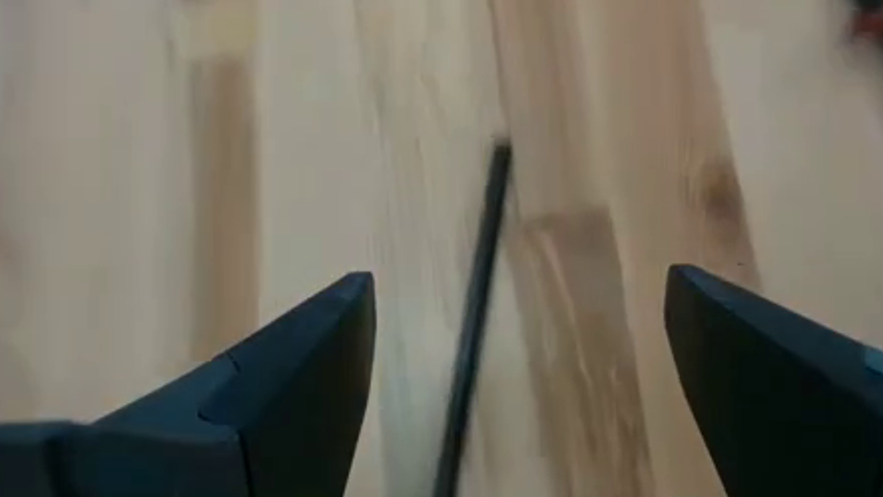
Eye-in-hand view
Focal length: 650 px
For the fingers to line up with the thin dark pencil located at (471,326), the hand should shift five millimetres to the left.
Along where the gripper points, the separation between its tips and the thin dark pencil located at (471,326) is ninety-eight millimetres.
